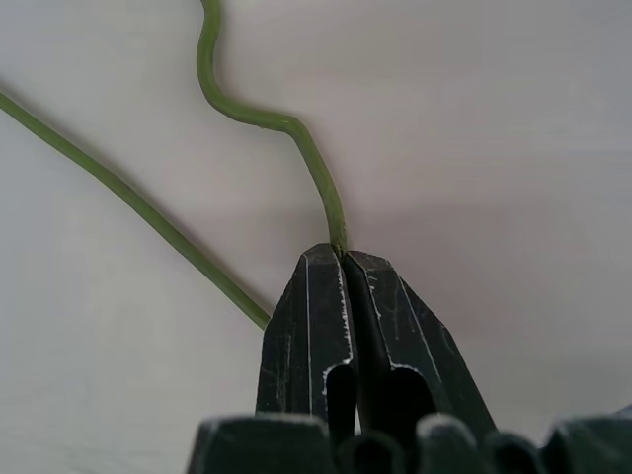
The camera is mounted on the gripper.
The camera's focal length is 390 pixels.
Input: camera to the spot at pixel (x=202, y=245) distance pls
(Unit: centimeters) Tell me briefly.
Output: 11.4 cm from the camera.
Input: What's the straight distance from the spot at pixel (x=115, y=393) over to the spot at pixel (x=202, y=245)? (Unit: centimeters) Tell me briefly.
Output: Around 6.3 cm.
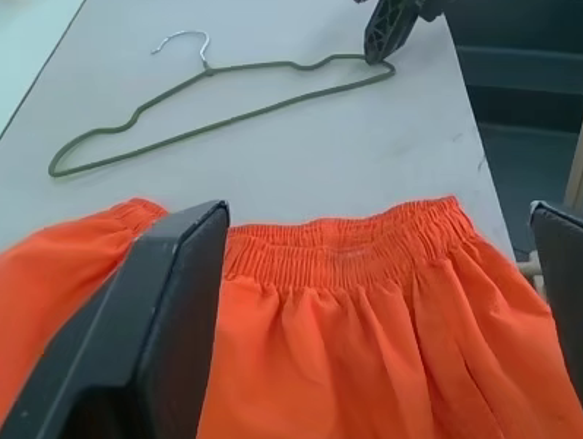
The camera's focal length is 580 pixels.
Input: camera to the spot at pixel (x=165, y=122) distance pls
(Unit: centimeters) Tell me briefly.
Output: 47.0 cm from the camera.
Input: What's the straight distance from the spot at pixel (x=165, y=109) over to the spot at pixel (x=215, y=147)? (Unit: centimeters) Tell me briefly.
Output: Around 7.6 cm.
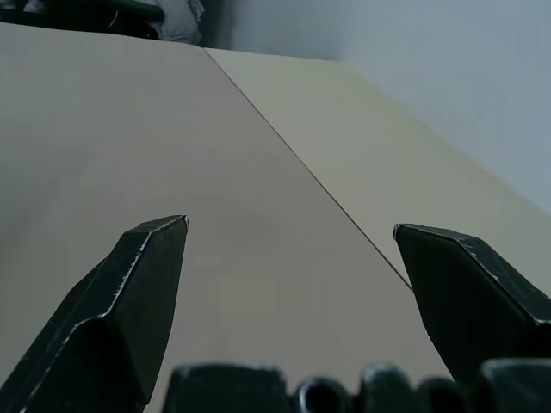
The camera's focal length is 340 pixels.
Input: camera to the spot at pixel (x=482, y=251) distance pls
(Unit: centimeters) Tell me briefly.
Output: 7.0 cm from the camera.
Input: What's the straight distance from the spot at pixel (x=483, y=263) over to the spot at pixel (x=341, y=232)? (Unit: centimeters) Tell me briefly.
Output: Around 25.9 cm.
